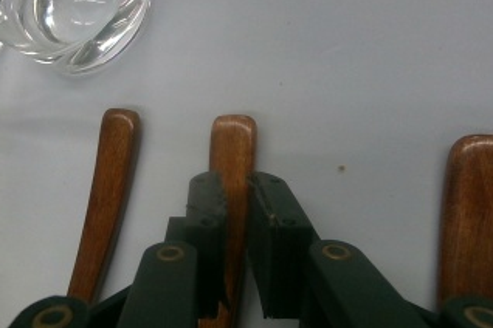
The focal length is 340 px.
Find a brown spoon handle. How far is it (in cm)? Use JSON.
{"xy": [121, 121], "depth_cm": 12.8}
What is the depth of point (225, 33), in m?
0.128
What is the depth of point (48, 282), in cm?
13.5
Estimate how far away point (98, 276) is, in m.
0.124
